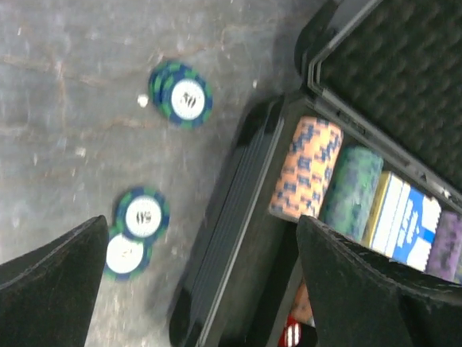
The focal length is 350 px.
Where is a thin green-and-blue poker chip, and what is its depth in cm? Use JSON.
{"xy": [143, 211], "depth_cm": 23.9}
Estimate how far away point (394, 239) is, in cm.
29.2
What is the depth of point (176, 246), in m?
0.260
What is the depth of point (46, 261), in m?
0.093
